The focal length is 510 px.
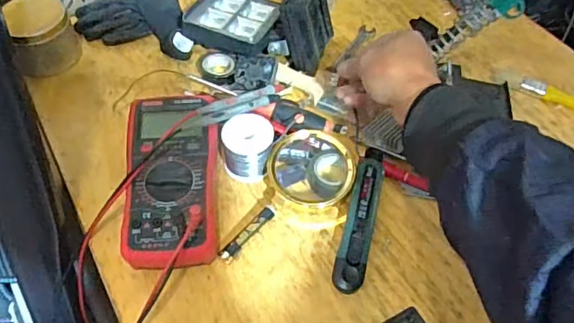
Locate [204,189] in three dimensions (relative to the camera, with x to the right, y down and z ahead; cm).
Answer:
(-8.0, 2.7, 49.9)

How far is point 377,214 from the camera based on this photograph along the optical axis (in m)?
0.53

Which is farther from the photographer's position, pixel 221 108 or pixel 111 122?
pixel 111 122

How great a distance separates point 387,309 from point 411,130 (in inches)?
6.52

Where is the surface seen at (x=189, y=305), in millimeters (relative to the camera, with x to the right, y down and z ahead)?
(-88, 131, 467)

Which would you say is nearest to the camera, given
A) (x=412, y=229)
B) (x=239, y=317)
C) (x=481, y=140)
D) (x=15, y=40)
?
(x=481, y=140)

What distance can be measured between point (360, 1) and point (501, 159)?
1.534 ft

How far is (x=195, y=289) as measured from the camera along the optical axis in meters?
0.48

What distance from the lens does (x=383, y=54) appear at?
48.3 cm

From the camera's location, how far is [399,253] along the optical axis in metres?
0.50

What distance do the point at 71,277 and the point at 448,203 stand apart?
387 mm

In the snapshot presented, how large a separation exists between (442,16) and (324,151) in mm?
309

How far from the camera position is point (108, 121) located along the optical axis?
60.0 centimetres

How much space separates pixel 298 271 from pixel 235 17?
13.48 inches

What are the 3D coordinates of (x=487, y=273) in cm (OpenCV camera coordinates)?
(12.9, 7.2, 33.1)

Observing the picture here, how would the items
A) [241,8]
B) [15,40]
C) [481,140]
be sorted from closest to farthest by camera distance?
[481,140] < [15,40] < [241,8]

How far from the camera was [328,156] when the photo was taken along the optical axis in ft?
1.82

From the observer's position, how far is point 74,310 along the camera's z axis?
55.6 centimetres

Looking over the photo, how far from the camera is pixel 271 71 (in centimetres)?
61.4

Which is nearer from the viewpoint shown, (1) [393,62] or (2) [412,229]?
(1) [393,62]

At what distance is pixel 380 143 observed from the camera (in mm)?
566

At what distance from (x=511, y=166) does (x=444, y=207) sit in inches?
2.73
